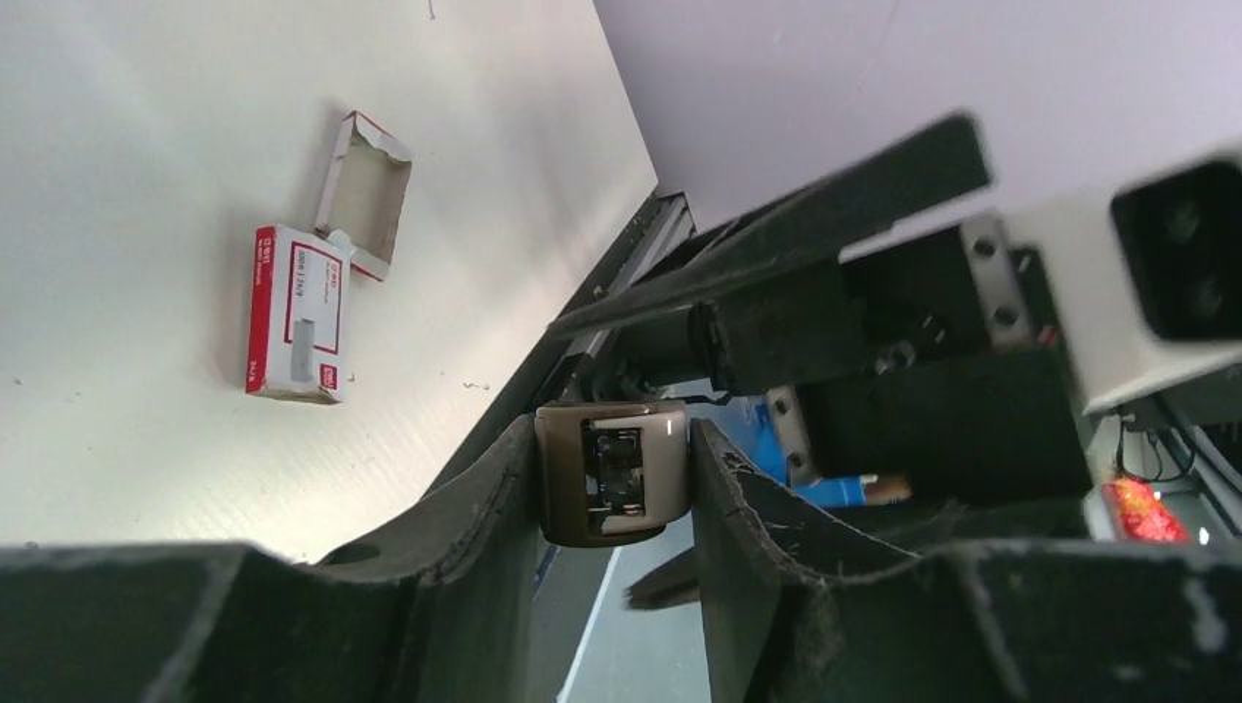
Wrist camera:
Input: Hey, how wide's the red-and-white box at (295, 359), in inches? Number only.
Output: 1.4
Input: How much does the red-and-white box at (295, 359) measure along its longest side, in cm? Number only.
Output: 6.9
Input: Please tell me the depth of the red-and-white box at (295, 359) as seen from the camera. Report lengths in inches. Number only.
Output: 9.6
